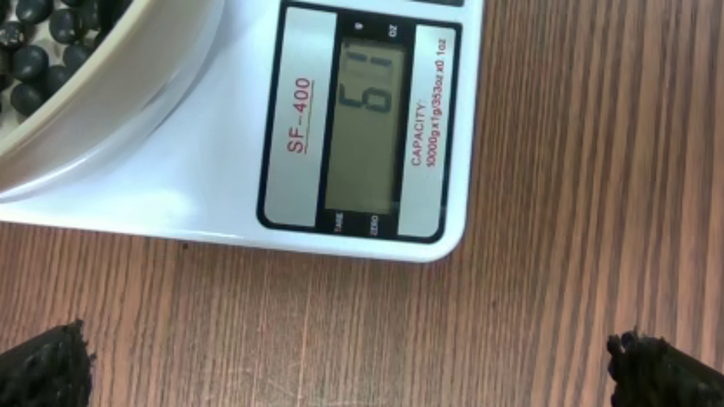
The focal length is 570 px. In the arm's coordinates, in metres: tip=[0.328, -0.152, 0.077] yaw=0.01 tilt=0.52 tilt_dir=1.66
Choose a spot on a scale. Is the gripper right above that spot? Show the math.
Scale: pixel (307, 153)
Where the gripper would land: (375, 284)
Offset right in the picture ~ -0.020 m
Offset up in the picture ~ 0.040 m
Picture right, in the arm's axes = (cos(yaw), sin(yaw)) = (cos(0.01), sin(0.01)) = (1.000, 0.010)
Picture up, in the arm's axes = (-sin(yaw), cos(yaw)) = (-0.010, 1.000)
Move = offset right * picture right + offset up * picture up = -0.020 * (1.000, 0.010) + 0.040 * (-0.010, 1.000) = (-0.020, 0.040) m
Target = tip + move = (0.328, -0.152) + (-0.020, 0.040) = (0.308, -0.112) m
Length of the move = sqrt((-0.020)**2 + 0.040**2) = 0.045 m
Lined up (within 0.02 m)? 0.045 >= 0.02, so no
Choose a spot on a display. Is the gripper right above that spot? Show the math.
Display: pixel (373, 61)
Where the gripper would land: (375, 284)
Offset right in the picture ~ -0.001 m
Offset up in the picture ~ 0.068 m
Picture right, in the arm's axes = (cos(yaw), sin(yaw)) = (cos(0.01), sin(0.01)) = (1.000, 0.010)
Picture up, in the arm's axes = (-sin(yaw), cos(yaw)) = (-0.010, 1.000)
Move = offset right * picture right + offset up * picture up = -0.001 * (1.000, 0.010) + 0.068 * (-0.010, 1.000) = (-0.002, 0.068) m
Target = tip + move = (0.328, -0.152) + (-0.002, 0.068) = (0.326, -0.084) m
Length of the move = sqrt((-0.002)**2 + 0.068**2) = 0.068 m
Lined up (within 0.02 m)? 0.068 >= 0.02, so no
